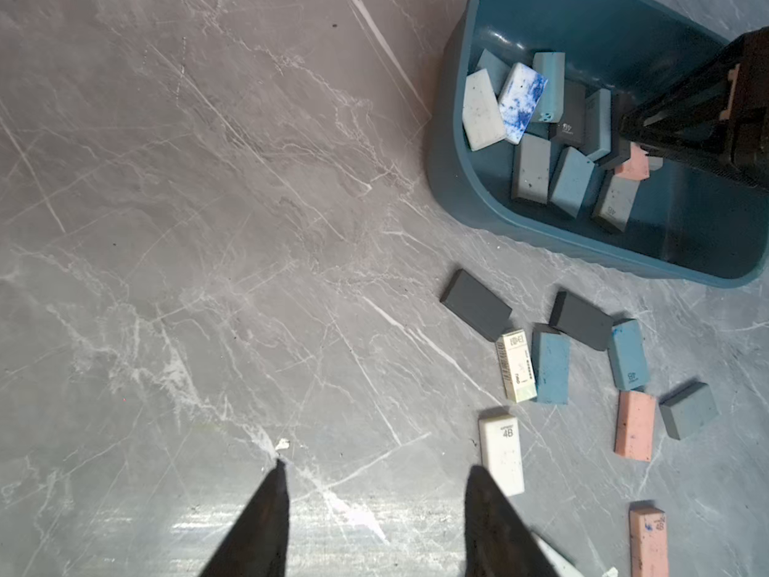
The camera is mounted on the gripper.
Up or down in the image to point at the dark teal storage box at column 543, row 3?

Up

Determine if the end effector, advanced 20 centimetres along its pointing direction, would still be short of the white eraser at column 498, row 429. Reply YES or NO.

NO

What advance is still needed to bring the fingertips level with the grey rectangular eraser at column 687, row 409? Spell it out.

Seventeen centimetres

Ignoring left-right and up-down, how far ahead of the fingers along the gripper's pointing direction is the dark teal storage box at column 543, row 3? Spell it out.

Twenty-six centimetres

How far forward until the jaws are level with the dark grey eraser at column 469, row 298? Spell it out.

Seventeen centimetres

